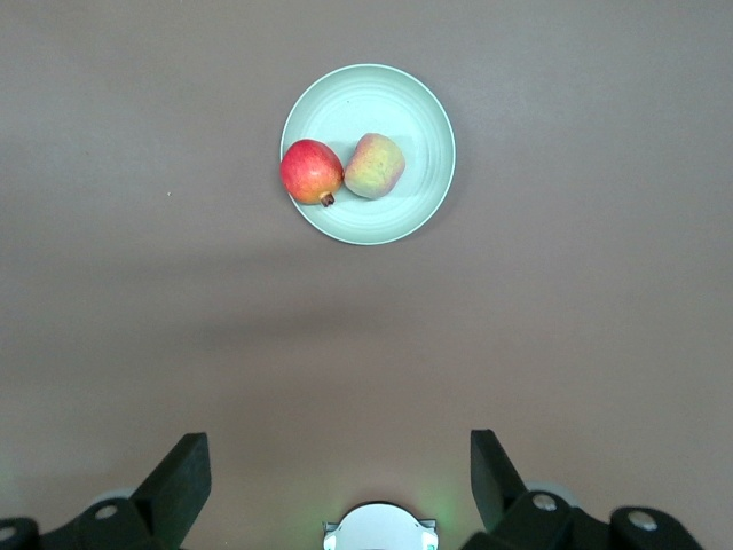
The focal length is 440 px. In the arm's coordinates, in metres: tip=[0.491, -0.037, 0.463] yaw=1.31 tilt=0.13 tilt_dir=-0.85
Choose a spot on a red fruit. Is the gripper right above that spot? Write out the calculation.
Red fruit: at (312, 171)
Going straight down, the gripper lands at: (383, 244)
Offset right in the picture ≈ -0.080 m
Offset up in the picture ≈ 0.099 m
Picture right, in the arm's axes = (cos(yaw), sin(yaw)) = (cos(1.31), sin(1.31)) = (0.258, 0.966)
Picture up, in the arm's axes = (-sin(yaw), cos(yaw)) = (-0.966, 0.258)
Move = offset right × picture right + offset up × picture up = -0.080 × (0.258, 0.966) + 0.099 × (-0.966, 0.258) = (-0.116, -0.052) m
Goal = tip + move = (0.491, -0.037) + (-0.116, -0.052) = (0.375, -0.089) m
Length of the move = √((-0.116)² + (-0.052)²) = 0.127 m
Lined up (within 0.02 m)? 0.127 ≥ 0.02, so no
